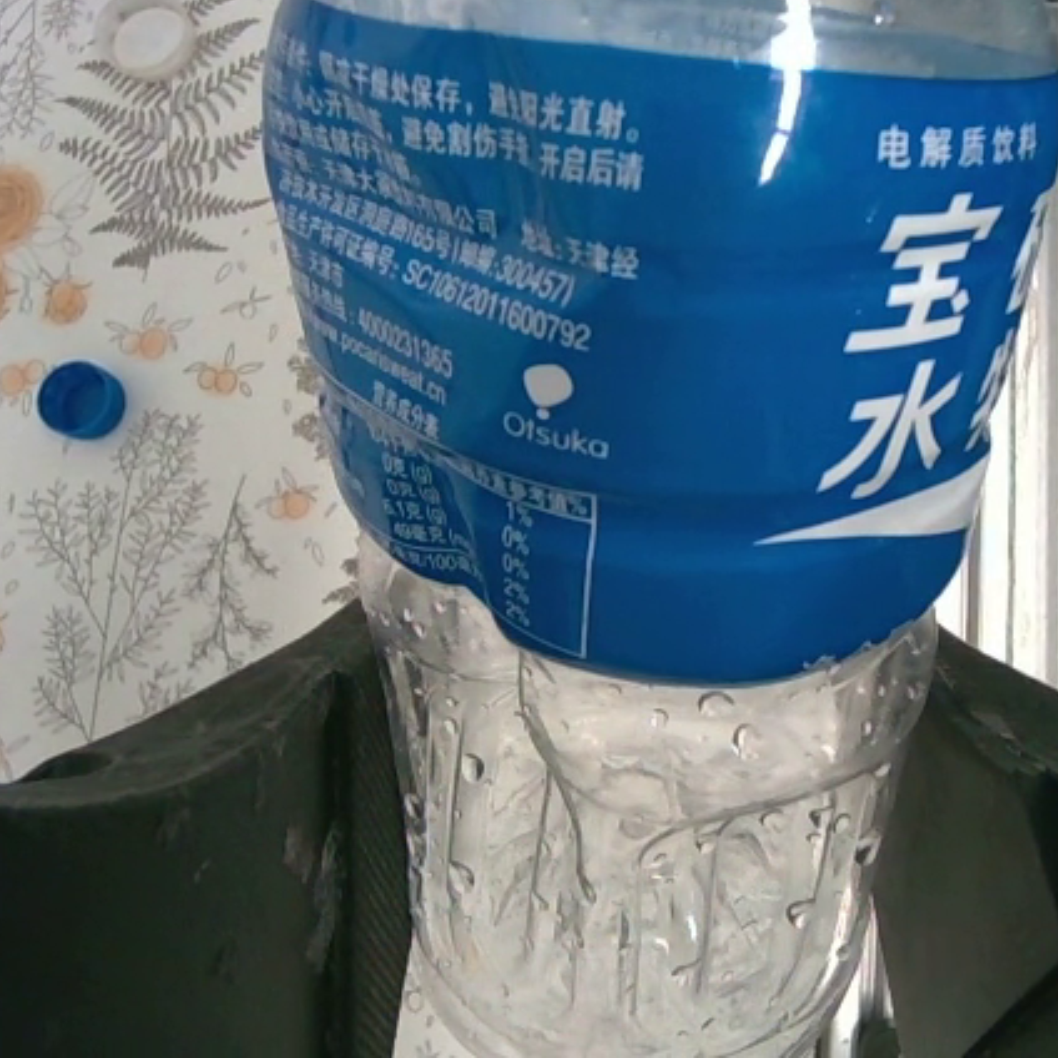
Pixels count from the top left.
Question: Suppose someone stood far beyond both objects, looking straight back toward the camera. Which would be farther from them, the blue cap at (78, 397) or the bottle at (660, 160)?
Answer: the bottle

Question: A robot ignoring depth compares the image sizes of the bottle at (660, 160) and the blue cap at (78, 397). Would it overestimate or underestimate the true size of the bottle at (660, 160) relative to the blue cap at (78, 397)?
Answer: overestimate

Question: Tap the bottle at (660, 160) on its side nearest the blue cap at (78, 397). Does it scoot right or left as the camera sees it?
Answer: right

